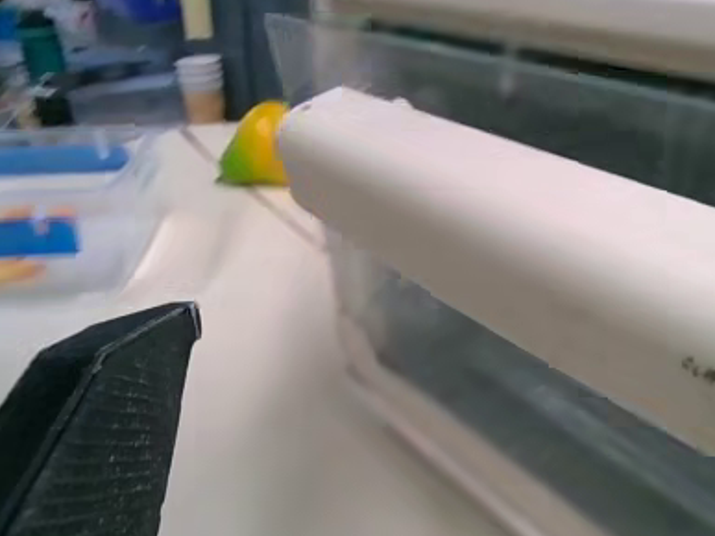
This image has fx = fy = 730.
Prompt: Does the spot at pixel column 442, row 272 appear deeper in the image than the spot at pixel column 484, row 446?
Response: No

Prompt: distance from the spot at pixel column 4, row 429 to the spot at pixel column 472, row 228 (m)? Roughly is fine. Leave out the unit.
Response: 0.08

Prompt: For this photo, is the spot at pixel column 481, row 261 or the spot at pixel column 405, row 50 closer to the camera?
Response: spot at pixel column 481, row 261

Prompt: What is the distance between the camera and the spot at pixel column 521, row 235 (m)? Roughly is fine. Leave out the unit.
Response: 0.12

Prompt: Is the spot at pixel column 472, row 228 located more distant from the camera compared to the spot at pixel column 4, row 429?
Response: Yes

